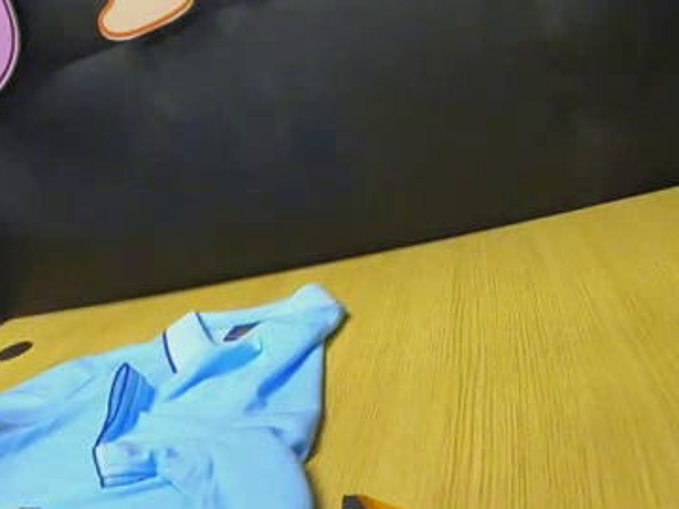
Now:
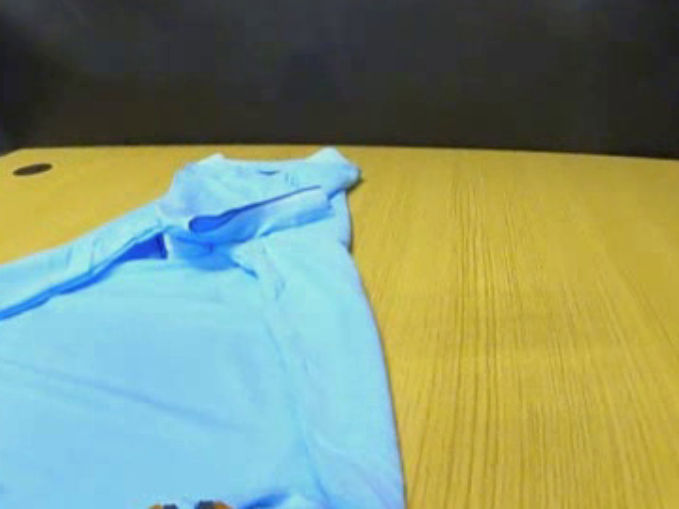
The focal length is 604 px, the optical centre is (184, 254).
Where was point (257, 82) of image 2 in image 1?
[223, 210]
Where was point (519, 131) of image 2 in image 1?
[529, 196]
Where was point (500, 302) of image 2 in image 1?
out of view
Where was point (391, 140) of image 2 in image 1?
[387, 245]
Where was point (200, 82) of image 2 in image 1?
[164, 222]
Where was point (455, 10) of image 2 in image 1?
[416, 76]
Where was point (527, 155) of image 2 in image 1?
[544, 224]
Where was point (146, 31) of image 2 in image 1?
[91, 178]
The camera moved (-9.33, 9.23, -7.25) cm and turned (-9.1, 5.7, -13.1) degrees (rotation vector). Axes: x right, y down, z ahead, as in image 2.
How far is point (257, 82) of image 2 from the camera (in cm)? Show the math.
Match in image 1: (223, 210)
Lens distortion: too large to triangulate
Depth by eye: about 75.2 cm
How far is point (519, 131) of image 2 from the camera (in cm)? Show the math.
Match in image 1: (529, 196)
Lens distortion: too large to triangulate
Depth by eye: about 65.4 cm
